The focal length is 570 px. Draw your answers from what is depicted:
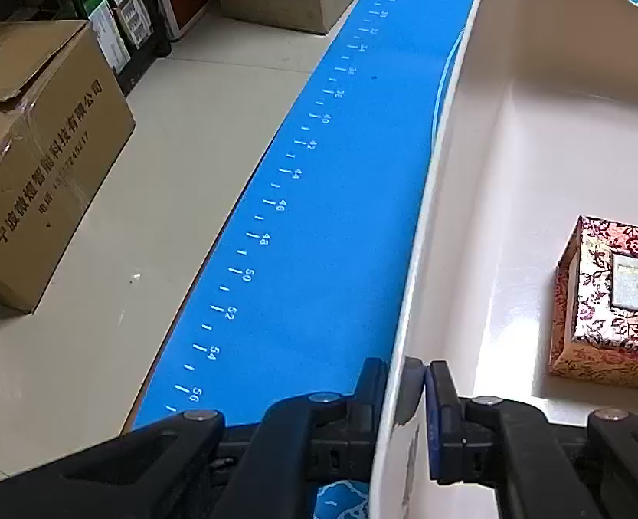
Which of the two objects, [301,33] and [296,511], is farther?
[301,33]

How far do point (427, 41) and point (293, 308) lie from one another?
19.0cm

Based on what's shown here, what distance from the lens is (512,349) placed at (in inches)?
8.79

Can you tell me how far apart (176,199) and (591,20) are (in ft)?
2.366

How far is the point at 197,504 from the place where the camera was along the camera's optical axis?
2.93 inches

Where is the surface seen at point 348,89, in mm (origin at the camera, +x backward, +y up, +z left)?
(-312, 96, -15)

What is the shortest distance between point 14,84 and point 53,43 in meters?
0.095

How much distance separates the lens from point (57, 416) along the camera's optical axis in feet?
2.361

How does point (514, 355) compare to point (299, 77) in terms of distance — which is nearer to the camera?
point (514, 355)

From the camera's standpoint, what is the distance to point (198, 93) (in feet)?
3.269

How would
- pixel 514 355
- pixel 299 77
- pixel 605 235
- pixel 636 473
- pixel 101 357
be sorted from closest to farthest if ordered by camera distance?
pixel 636 473, pixel 605 235, pixel 514 355, pixel 101 357, pixel 299 77

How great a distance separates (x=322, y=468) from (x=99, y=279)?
0.796m

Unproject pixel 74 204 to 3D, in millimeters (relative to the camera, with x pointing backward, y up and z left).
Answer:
(-853, 83, 394)

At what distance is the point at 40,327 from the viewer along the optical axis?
79.1 centimetres

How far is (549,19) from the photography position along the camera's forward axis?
26.1cm

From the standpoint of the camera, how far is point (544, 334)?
0.225 m

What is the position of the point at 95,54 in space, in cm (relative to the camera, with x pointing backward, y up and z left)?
(-81.5, 31.3, 36.3)

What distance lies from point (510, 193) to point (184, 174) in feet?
2.357

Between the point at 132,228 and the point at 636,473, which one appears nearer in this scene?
the point at 636,473

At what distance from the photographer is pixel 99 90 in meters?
0.847

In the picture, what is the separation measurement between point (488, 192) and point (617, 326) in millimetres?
97

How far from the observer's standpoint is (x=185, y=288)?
2.608ft

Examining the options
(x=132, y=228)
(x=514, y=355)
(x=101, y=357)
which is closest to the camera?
(x=514, y=355)
